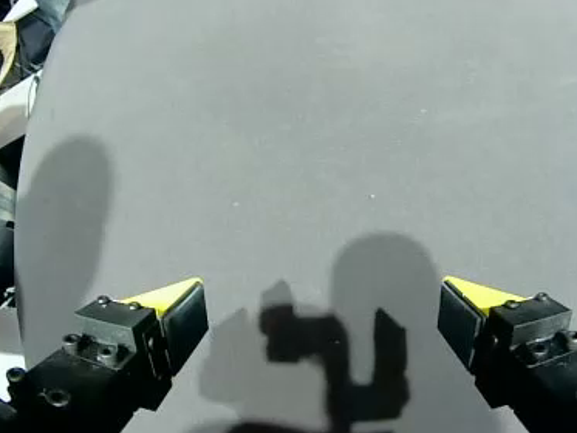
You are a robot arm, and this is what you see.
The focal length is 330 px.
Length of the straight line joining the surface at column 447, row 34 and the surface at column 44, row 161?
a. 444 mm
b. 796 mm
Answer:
a
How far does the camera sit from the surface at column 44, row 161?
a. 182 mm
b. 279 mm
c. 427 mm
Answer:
b
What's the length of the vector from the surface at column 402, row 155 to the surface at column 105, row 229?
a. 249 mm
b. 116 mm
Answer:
a
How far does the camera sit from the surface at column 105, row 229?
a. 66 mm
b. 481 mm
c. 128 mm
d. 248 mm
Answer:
d
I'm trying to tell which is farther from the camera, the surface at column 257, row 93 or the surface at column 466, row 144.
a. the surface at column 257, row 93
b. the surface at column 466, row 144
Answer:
a
